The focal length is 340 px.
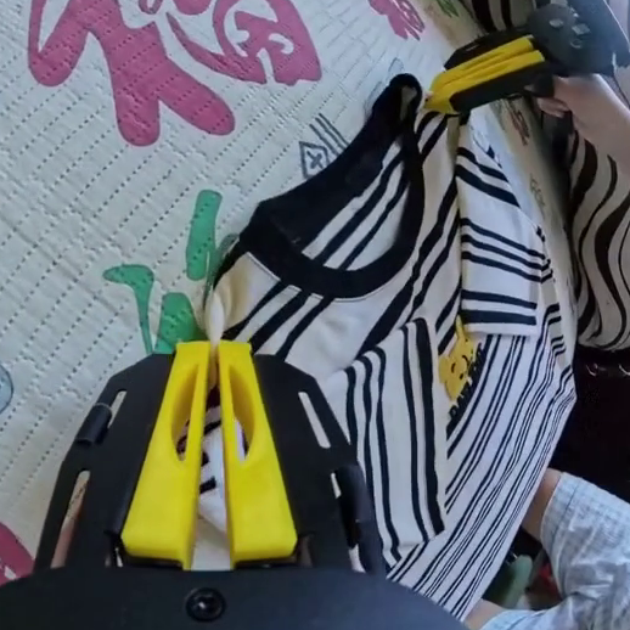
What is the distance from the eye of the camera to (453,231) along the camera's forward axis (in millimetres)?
296

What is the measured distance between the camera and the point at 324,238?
0.206 meters

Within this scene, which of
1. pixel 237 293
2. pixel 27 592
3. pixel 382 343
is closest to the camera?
pixel 27 592

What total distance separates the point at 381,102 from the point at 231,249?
0.183m

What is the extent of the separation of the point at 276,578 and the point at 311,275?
0.164 meters

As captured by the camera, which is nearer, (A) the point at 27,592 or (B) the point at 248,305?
(A) the point at 27,592

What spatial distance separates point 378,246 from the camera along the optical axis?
23.3 cm

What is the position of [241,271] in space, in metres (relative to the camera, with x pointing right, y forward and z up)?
(-0.037, 0.171, 0.022)

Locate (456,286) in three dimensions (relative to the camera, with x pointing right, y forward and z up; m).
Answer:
(0.125, 0.295, 0.025)

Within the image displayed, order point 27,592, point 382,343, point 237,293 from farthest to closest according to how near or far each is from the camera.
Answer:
1. point 382,343
2. point 237,293
3. point 27,592

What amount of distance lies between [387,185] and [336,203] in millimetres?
54

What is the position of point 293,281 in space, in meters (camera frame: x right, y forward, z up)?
(-0.011, 0.190, 0.018)

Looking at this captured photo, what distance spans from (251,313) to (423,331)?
144 millimetres

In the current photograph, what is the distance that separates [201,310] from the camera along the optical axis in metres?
0.164

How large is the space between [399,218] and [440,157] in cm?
8.8

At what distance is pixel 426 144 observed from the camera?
0.272 meters

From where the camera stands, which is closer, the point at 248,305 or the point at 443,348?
the point at 248,305

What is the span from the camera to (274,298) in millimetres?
185

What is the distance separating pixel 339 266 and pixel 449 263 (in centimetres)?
12.9

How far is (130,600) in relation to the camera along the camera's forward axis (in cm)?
3.7

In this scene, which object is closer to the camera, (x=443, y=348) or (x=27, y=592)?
(x=27, y=592)

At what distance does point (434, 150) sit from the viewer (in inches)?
10.87

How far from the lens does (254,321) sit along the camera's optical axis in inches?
6.88
